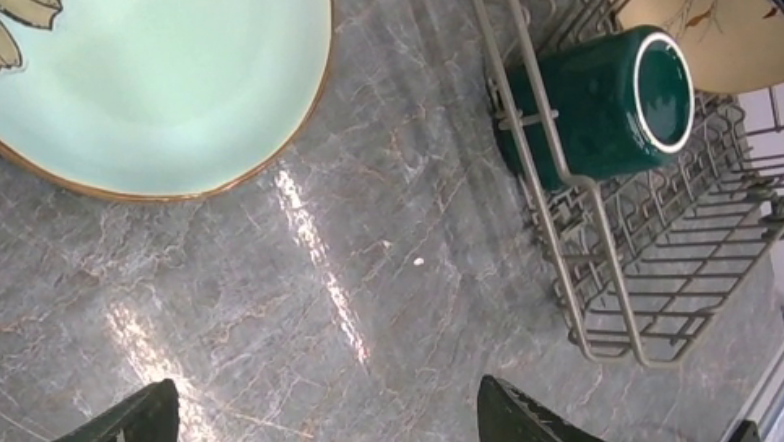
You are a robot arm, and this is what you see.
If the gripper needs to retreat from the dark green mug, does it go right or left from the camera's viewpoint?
Left
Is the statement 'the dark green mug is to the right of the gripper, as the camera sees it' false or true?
True
